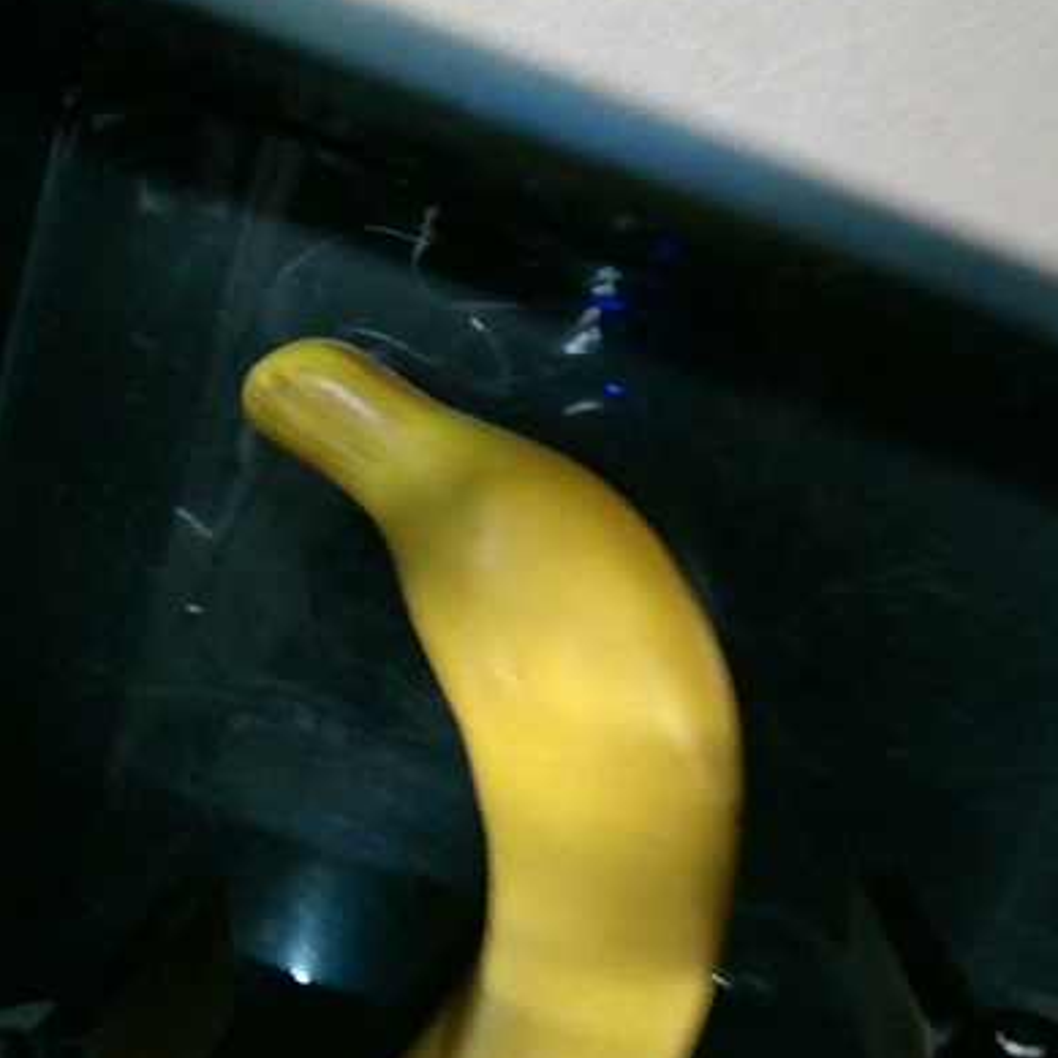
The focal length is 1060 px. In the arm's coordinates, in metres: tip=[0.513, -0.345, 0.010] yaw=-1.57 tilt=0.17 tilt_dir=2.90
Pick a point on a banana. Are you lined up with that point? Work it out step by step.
Banana: pixel (550, 705)
Where the gripper would land: (546, 894)
Offset right in the image ≈ 0.004 m
Offset up in the image ≈ 0.042 m
Image right, in the arm's axes = (cos(yaw), sin(yaw)) = (cos(-1.57), sin(-1.57)) = (0.001, -1.000)
Image up, in the arm's axes = (-sin(yaw), cos(yaw)) = (1.000, 0.001)
Move = offset right × image right + offset up × image up = 0.004 × (0.001, -1.000) + 0.042 × (1.000, 0.001) = (0.042, -0.004) m
Goal = tip + move = (0.513, -0.345) + (0.042, -0.004) = (0.555, -0.349) m
Length of the move = √(0.042² + (-0.004)²) = 0.042 m
Lined up (within 0.02 m)? 0.042 ≥ 0.02, so no
